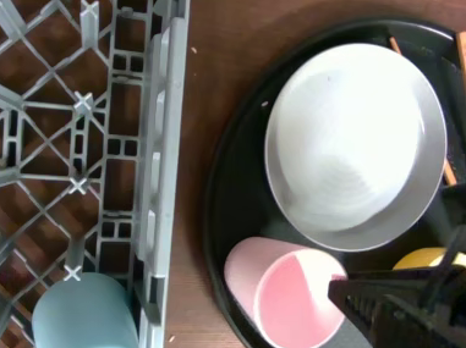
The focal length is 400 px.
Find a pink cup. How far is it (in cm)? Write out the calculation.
Location: (281, 274)
Endpoints: (271, 343), (295, 246)
Size in the image = sqrt((295 - 271)^2 + (343 - 246)^2) = 100 px
Physical size: about 7.1 cm
Depth = focal length * physical size / size in the image = 400 * 7.1 / 100 = 28.4 cm
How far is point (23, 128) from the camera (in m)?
0.303
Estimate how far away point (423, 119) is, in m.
0.375
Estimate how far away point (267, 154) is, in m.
0.333
